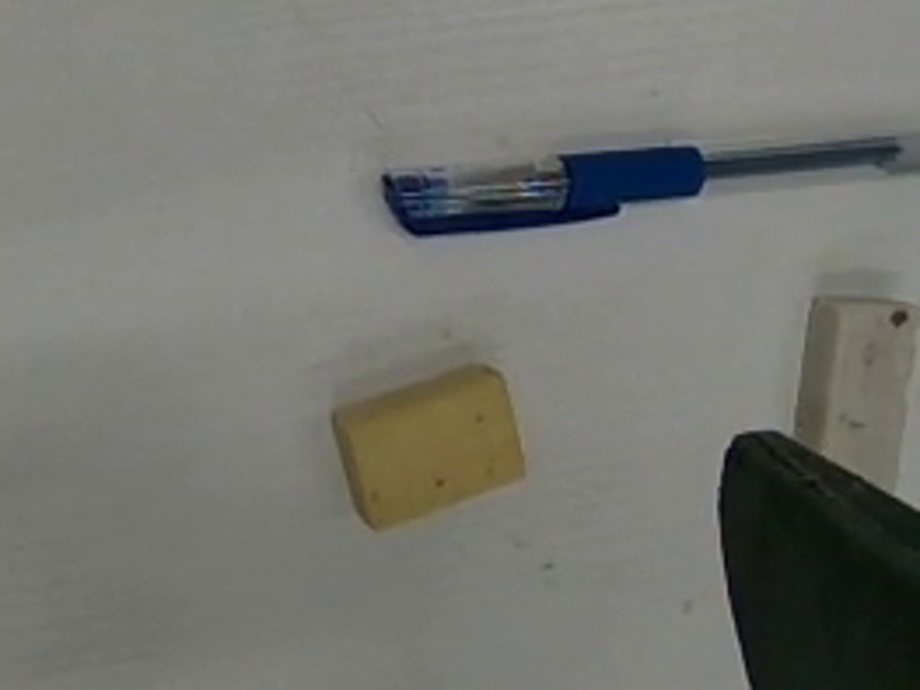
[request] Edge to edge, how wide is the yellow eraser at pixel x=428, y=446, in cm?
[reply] Maybe 3.4 centimetres.
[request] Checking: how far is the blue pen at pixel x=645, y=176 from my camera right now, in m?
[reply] I'd say 0.263 metres.
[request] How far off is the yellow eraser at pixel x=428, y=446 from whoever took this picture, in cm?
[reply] That's 25.4 centimetres.
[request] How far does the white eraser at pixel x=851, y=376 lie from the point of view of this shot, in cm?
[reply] I'd estimate 28.2 centimetres.
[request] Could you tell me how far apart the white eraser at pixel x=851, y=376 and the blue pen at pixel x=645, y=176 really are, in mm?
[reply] Best guess: 64 millimetres.
